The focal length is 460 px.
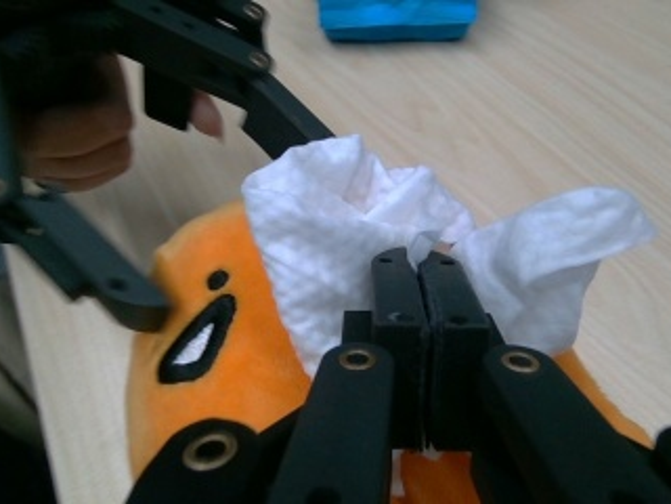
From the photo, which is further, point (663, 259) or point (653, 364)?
point (663, 259)

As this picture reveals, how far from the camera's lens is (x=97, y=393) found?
20.1 cm

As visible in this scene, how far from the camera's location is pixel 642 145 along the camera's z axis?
258 mm

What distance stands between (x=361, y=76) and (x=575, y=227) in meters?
0.261

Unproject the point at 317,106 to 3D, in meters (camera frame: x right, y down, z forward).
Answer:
(-0.011, -0.096, 0.303)

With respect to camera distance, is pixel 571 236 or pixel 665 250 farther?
pixel 665 250

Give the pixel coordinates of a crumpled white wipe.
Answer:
(342, 221)

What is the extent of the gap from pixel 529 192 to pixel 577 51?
14.9 centimetres

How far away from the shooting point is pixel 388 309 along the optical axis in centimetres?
7.7

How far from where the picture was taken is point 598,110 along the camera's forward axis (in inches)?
11.01

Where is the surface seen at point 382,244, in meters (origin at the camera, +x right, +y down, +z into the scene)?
(0.011, -0.002, 0.107)

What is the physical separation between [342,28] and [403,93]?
0.225 feet

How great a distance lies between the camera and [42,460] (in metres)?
0.283

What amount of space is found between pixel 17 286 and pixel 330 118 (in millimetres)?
194

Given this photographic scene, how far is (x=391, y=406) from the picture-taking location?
0.060 meters

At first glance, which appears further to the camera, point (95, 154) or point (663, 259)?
point (663, 259)

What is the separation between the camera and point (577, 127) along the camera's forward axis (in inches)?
10.71

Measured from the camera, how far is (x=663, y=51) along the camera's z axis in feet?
1.015
